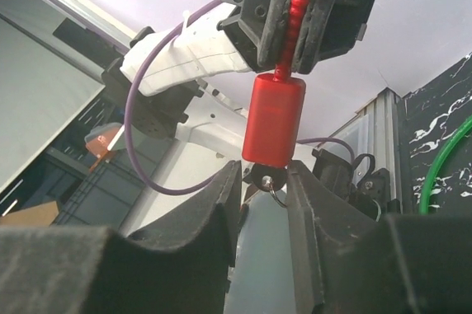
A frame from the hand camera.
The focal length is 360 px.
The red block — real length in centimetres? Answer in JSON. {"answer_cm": 3}
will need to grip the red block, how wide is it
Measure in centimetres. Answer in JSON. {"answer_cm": 2}
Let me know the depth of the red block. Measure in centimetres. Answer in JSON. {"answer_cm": 12}
